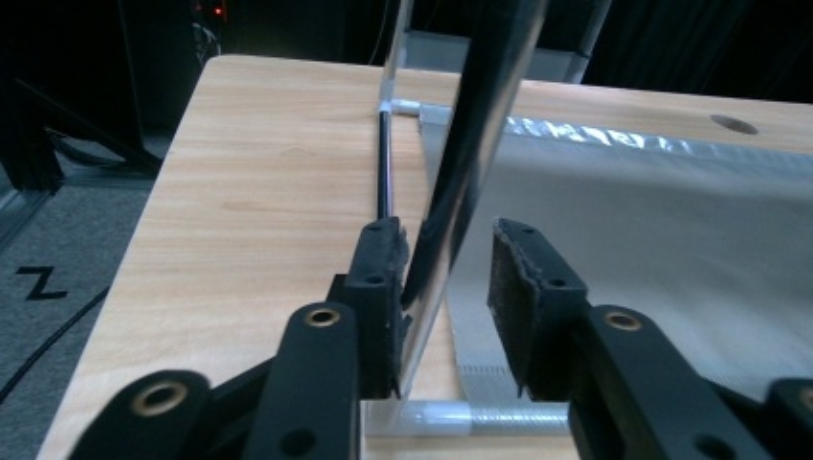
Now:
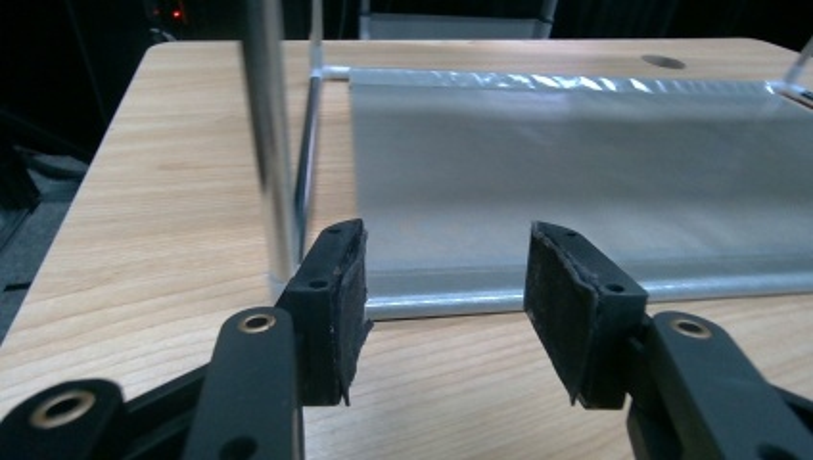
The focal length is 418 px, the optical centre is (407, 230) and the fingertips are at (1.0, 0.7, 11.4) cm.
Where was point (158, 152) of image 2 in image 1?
[221, 186]
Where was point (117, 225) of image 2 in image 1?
[179, 277]
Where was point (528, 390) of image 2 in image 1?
out of view
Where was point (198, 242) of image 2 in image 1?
[269, 309]
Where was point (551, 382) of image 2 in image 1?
out of view
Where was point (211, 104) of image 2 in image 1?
[276, 132]
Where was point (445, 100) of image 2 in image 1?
[520, 151]
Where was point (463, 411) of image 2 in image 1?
out of view
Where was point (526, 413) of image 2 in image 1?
out of view
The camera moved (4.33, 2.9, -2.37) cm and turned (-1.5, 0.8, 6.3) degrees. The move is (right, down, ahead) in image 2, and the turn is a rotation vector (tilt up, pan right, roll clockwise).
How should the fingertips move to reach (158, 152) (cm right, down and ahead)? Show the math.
Same point in image 1: (221, 186)
Lens distortion: small
Corrected for the turn = (221, 186) rotated by (1.5, -0.8, -6.3) degrees = (209, 196)
Parallax in x = 209 - 158 = 51 px
Pixels from centre = 209 - 407 = -198 px
Depth = (focal length * move right - pixels from centre * move ahead) / parallax = (418 * 4.33 - (-198) * (-2.37)) / 51 = (1809.94 - 469.26) / 51 = 1340.68 / 51 = 26.3 cm
Right of the camera ~ -15.8 cm
Down from the camera ~ -5.0 cm
From the fingertips = (right, down, depth) - fingertips = (-15.8, -5.0, 26.3) - (1.0, 0.7, 11.4) = (-16.8, -5.7, 14.9) cm
Between the fingers? no
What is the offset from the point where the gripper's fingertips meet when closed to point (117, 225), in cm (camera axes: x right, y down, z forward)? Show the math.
Same point in image 1: (179, 277)
Lens distortion: small
Corrected for the turn = (179, 277) rotated by (1.5, -0.8, -6.3) degrees = (178, 291)
Parallax in y = 291 - 225 = 66 px
Pixels from centre = 291 - 230 = 61 px
Depth = (focal length * move down - pixels from centre * move ahead) / parallax = (418 * 2.9 - 61 * (-2.37)) / 66 = (1212.2 - (-144.57)) / 66 = 1356.77 / 66 = 20.6 cm
Right of the camera = (x - centre x) * depth / focal length = (117 - 407) * 20.6 / 418 = -14.3 cm
Down from the camera = (y - centre y) * depth / focal length = (225 - 230) * 20.6 / 418 = -0.2 cm
From the fingertips = (right, down, depth) - fingertips = (-14.3, -0.2, 20.6) - (1.0, 0.7, 11.4) = (-15.3, -0.9, 9.2) cm
Between the fingers? no
